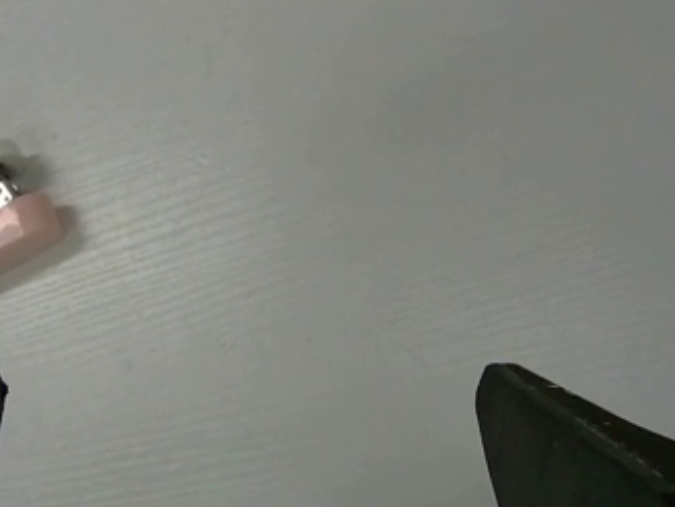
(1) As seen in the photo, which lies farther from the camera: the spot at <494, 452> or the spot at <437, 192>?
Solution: The spot at <437, 192>.
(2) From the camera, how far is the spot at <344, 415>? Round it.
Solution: ~28 cm.
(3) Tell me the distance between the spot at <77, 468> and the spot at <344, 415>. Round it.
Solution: ~10 cm.
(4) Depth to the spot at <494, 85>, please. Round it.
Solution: ~30 cm.
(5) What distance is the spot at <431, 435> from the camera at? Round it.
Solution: ~28 cm.
